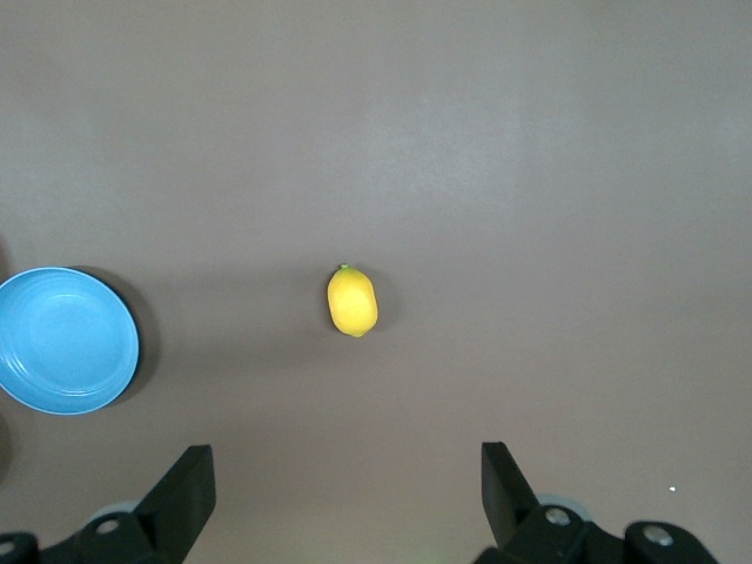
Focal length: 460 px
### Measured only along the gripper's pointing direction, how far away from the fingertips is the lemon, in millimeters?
Approximately 388 mm

